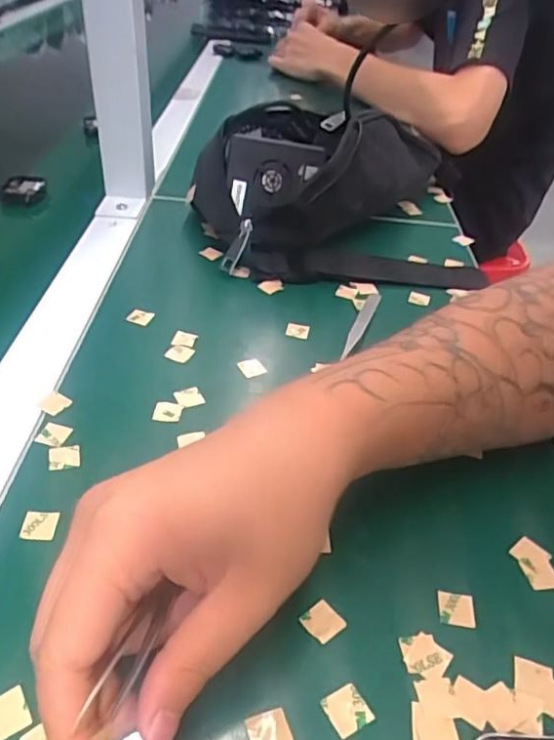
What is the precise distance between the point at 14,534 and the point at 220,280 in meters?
0.258

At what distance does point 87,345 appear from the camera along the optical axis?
364mm

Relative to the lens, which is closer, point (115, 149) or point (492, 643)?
point (492, 643)

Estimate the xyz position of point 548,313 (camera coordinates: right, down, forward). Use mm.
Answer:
(134, -27, 289)

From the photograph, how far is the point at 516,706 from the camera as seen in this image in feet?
0.707

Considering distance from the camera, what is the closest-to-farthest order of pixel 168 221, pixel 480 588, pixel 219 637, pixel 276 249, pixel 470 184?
1. pixel 219 637
2. pixel 480 588
3. pixel 276 249
4. pixel 168 221
5. pixel 470 184

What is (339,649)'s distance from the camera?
0.226 metres

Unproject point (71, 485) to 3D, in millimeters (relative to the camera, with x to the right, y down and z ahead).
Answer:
(-103, 58, 277)

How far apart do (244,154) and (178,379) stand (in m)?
0.199

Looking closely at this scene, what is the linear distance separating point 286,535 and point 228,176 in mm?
337

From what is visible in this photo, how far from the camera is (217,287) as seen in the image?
0.446m

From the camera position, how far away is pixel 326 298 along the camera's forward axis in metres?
0.444

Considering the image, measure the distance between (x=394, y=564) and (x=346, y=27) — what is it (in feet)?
3.851

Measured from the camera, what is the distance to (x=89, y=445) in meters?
0.300

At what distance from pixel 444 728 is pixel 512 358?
16.2 centimetres

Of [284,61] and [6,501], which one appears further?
[284,61]

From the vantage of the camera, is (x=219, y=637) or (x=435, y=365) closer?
(x=219, y=637)

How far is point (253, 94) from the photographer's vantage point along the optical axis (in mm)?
979

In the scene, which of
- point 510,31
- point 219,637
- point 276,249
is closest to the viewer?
point 219,637

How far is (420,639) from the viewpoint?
9.11 inches

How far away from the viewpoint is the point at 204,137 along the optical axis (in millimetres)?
819

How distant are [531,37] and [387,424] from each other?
0.794 metres

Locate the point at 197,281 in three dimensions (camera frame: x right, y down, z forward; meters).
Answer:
(-0.063, -0.069, 0.449)
